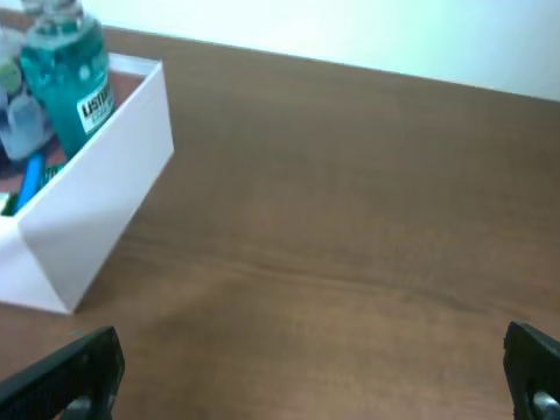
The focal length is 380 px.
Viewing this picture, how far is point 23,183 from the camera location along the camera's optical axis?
313mm

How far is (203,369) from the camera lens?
0.799 ft

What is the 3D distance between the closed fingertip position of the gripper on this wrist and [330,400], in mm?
166

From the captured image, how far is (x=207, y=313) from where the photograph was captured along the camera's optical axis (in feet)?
0.89

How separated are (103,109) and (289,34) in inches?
14.85

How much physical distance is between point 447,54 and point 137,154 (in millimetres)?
490

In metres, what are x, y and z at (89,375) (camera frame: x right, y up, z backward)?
(-0.042, -0.036, -0.085)

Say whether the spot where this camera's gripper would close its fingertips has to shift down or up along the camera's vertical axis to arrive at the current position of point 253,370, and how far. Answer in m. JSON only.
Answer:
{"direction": "down", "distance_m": 0.069}

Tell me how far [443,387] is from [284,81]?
431 millimetres

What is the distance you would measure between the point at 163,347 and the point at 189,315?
0.03 meters

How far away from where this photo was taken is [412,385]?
24.4 cm

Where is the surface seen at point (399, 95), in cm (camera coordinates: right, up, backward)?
(17.5, 16.8, -54.1)

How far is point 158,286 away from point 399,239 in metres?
0.21

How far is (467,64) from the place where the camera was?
0.57 meters

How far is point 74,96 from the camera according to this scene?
262mm

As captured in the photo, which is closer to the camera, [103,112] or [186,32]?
[103,112]

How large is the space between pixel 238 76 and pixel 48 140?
262 millimetres

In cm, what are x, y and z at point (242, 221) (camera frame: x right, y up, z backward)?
(-3.3, -1.0, -33.7)

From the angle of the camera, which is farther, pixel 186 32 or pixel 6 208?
pixel 186 32

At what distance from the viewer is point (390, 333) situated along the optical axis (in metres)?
0.27

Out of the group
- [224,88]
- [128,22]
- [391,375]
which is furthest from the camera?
[128,22]

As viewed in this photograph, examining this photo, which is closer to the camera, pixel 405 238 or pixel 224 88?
pixel 405 238

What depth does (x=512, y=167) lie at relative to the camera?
435 mm

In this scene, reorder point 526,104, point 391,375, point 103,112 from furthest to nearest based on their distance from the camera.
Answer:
point 526,104 > point 103,112 > point 391,375

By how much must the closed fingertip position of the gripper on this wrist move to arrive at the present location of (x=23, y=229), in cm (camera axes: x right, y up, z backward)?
(-13.8, 2.5, -10.9)

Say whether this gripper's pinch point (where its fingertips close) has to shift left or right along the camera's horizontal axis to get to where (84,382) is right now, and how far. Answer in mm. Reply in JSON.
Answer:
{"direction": "left", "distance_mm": 48}

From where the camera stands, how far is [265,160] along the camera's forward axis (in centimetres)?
40.2
